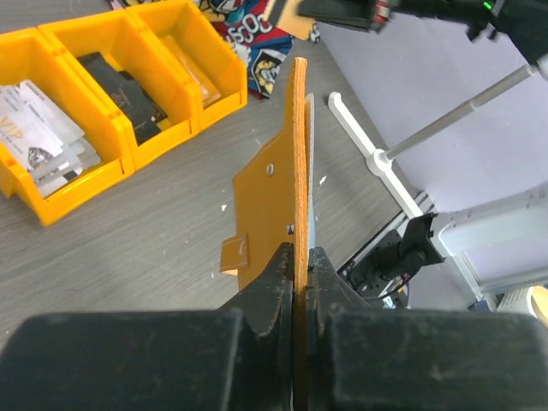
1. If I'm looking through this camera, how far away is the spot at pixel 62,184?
43.4 cm from the camera.
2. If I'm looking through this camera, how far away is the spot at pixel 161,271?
47.9 cm from the camera.
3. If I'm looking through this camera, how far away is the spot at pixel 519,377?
2.8 cm from the camera.
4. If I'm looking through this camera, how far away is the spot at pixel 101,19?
47.5 cm from the camera.
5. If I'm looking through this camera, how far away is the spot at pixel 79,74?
43.1 cm from the camera.
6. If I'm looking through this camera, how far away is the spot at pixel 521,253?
82.2 cm from the camera.
